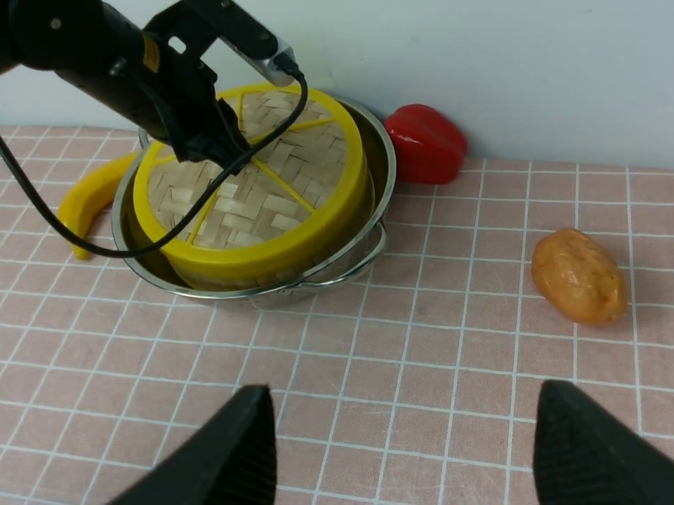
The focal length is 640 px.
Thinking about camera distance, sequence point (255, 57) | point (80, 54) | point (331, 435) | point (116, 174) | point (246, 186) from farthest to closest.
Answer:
point (116, 174)
point (246, 186)
point (331, 435)
point (255, 57)
point (80, 54)

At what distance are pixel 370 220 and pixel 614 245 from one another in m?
0.234

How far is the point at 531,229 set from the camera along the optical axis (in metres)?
0.618

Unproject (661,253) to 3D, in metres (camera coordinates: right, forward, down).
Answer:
(0.298, 0.569, 0.001)

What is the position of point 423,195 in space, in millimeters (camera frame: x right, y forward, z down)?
(92, 676, -61)

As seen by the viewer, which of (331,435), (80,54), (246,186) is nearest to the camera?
(80,54)

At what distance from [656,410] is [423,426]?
18.4 centimetres

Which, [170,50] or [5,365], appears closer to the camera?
[170,50]

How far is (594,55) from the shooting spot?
1.850 ft

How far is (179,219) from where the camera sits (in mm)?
590

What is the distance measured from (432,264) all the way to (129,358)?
0.999 feet

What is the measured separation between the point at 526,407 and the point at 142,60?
38.7cm

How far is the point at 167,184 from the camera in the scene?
620mm

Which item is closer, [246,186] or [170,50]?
[170,50]

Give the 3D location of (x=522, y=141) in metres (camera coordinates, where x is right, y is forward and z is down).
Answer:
(0.197, 0.667, -0.118)

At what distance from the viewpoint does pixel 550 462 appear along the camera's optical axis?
10.5 cm

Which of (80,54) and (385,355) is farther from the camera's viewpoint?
(385,355)

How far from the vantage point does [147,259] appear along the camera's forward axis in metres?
0.603

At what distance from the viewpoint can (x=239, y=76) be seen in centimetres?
71.0

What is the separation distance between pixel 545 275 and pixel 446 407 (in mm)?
140

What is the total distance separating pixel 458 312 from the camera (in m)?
0.578

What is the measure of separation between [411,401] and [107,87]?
0.333 m

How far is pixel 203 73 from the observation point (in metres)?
0.503
